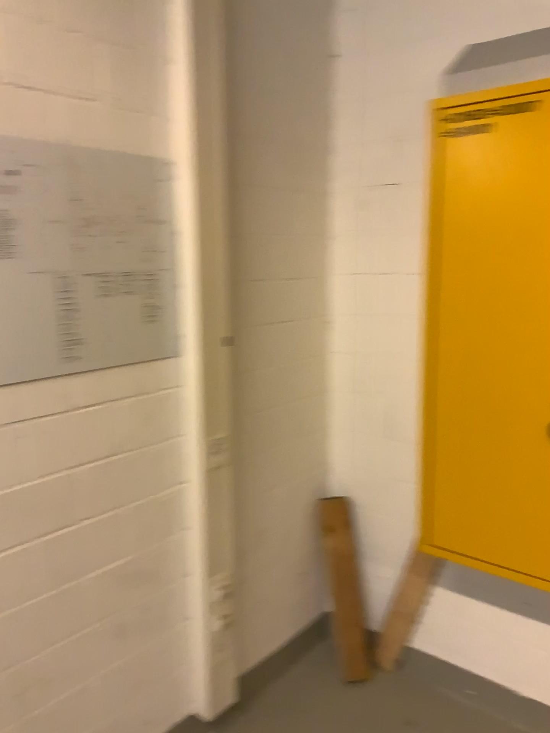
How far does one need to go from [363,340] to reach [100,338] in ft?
3.22

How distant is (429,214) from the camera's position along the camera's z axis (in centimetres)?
165

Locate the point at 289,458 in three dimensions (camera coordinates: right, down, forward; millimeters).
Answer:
(60, 385, 2359)

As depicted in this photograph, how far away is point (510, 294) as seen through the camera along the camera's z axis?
156cm

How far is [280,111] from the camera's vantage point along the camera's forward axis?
2.13 metres

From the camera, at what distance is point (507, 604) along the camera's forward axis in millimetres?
1986

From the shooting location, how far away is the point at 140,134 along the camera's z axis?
5.38 feet

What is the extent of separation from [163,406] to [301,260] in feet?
2.72

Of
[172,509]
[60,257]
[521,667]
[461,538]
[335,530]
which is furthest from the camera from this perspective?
[335,530]

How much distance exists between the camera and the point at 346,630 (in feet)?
7.60

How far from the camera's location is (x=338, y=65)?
2.11 m

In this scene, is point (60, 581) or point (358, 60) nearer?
point (60, 581)

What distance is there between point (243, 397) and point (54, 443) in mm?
749

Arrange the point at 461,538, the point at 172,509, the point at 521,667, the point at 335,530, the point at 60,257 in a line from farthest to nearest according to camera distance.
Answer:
the point at 335,530 > the point at 521,667 > the point at 172,509 > the point at 461,538 > the point at 60,257

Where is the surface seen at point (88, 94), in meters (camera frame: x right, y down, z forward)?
(-0.46, -0.65, 1.51)

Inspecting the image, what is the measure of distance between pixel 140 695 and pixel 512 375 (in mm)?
1443

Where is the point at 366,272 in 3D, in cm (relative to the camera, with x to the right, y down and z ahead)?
(33, -30, 215)

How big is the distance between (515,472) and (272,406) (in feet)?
3.05

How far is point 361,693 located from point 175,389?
4.40ft

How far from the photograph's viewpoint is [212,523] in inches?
79.6

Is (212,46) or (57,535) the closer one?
(57,535)

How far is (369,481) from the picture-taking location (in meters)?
2.27
